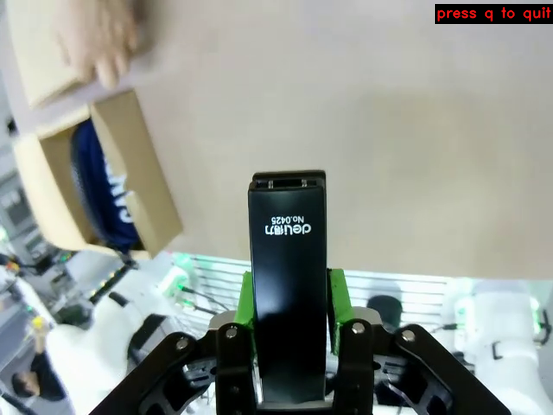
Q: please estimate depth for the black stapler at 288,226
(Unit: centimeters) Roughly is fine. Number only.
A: 11
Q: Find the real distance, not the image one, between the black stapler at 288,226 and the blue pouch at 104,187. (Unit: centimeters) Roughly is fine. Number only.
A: 41
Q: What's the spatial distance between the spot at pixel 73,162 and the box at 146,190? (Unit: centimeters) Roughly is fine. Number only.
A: 12
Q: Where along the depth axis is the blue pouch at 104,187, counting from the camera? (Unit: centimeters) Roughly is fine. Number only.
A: 42
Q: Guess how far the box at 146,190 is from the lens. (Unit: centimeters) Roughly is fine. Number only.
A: 43
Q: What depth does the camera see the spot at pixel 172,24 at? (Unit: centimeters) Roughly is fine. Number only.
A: 33
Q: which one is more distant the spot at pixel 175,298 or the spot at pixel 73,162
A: spot at pixel 175,298
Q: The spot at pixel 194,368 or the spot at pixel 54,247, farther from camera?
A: spot at pixel 54,247
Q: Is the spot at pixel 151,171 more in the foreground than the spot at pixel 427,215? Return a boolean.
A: False
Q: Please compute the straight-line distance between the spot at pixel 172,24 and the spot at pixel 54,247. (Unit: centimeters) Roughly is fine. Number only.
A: 213
